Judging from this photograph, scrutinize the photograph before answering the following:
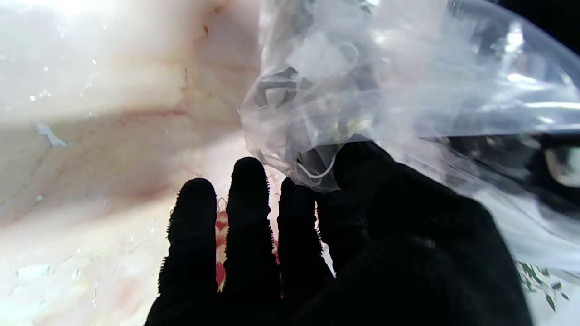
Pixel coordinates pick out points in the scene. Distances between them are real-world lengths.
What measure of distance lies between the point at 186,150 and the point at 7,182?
0.367 feet

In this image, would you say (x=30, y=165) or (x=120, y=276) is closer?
(x=30, y=165)

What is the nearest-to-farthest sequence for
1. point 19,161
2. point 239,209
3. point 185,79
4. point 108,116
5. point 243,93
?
point 239,209, point 19,161, point 108,116, point 185,79, point 243,93

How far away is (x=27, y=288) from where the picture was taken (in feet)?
0.545

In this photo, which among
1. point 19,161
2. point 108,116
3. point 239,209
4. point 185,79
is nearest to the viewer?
point 239,209

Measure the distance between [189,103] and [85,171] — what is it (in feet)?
0.297

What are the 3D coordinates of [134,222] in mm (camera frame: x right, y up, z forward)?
(-139, -55, 213)

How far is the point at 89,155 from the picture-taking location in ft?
0.555

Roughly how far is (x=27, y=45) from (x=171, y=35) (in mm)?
82

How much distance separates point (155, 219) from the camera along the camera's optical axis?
22.6 centimetres

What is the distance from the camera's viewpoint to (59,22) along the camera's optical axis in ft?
0.449

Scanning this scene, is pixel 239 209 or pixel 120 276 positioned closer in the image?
pixel 239 209

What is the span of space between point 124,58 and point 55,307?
7.66 inches

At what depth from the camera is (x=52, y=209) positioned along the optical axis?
0.164 meters

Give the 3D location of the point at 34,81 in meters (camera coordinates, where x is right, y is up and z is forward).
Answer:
(-0.146, 0.044, 0.136)

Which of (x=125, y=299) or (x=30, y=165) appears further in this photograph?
(x=125, y=299)

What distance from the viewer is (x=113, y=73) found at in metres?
0.164

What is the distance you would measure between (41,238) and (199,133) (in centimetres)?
13.2

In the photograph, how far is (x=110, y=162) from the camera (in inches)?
7.11

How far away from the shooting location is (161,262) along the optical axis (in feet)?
0.810

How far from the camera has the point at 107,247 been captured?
201mm

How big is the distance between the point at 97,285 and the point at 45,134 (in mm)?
134

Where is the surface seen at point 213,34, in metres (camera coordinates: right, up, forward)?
(-0.070, 0.108, 0.212)
